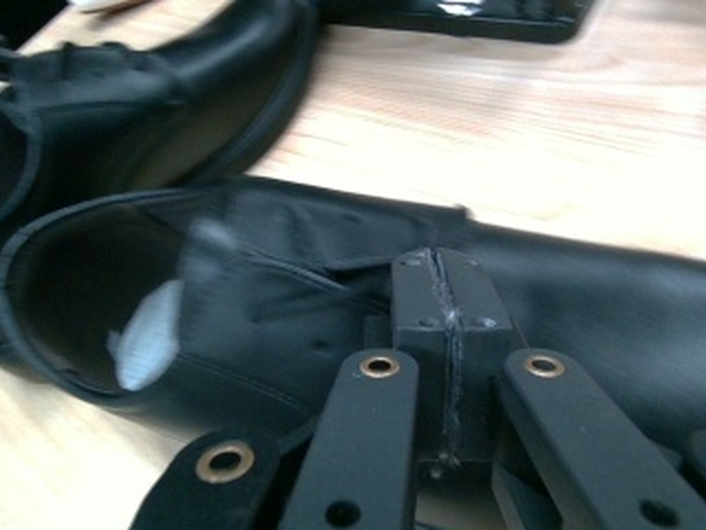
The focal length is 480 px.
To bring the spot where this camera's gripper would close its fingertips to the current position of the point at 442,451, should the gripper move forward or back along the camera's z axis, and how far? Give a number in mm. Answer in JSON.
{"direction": "back", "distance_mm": 27}

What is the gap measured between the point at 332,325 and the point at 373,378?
0.177 ft

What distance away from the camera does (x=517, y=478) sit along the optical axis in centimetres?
7.2

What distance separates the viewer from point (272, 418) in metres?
0.13

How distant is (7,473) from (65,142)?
167 millimetres

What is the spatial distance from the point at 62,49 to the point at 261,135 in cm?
10.4

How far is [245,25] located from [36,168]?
0.15 metres

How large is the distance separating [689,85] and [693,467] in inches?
9.28

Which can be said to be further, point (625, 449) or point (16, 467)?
point (16, 467)

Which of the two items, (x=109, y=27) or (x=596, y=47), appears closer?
(x=596, y=47)

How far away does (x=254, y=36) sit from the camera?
0.955ft

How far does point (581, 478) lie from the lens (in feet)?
0.16

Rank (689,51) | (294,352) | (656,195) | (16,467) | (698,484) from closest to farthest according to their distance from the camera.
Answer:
(698,484), (294,352), (656,195), (689,51), (16,467)

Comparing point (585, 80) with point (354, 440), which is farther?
point (585, 80)

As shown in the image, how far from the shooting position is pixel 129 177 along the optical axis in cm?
24.9

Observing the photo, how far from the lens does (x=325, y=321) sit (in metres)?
0.13

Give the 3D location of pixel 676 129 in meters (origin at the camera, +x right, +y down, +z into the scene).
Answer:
(0.151, -0.063, 0.210)

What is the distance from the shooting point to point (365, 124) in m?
0.29

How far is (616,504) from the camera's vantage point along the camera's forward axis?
0.152ft

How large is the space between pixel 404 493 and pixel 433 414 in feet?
0.11

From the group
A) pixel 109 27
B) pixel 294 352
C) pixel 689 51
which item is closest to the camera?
pixel 294 352

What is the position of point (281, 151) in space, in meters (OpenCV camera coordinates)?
(-0.044, -0.071, 0.304)

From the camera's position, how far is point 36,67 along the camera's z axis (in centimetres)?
23.1

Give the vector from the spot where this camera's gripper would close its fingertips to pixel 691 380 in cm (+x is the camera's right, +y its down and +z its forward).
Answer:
(4.8, 1.4, -2.4)

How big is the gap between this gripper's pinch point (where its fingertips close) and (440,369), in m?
0.03

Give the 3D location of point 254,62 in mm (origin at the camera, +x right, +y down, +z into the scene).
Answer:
(-57, -119, 287)

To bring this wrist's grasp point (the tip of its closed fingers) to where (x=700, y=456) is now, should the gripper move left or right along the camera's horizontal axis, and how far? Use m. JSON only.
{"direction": "right", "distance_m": 0.023}
